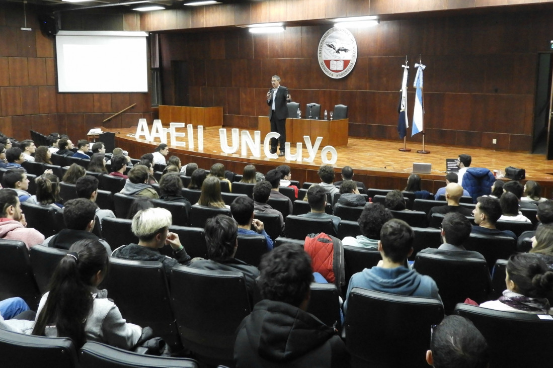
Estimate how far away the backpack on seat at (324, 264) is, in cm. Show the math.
Endpoints: (322, 232), (329, 282)
Actual span ≈ 30.3 cm
Span in the image = √((329 - 322)² + (282 - 232)²) = 50 px
Focal length ≈ 500 px
Distance = focal length · actual span / span in the image = 500 · 30.3 / 50 = 303.0 cm
